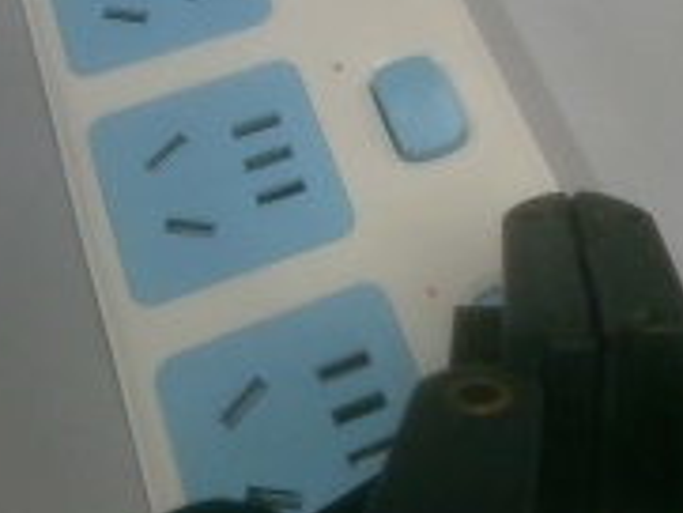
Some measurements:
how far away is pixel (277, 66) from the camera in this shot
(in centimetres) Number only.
13.9
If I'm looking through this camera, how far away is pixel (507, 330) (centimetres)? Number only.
7.7
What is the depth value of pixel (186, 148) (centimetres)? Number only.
13.5
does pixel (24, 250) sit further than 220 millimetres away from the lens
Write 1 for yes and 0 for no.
0
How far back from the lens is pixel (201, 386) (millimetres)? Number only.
122
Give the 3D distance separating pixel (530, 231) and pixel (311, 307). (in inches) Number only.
1.7
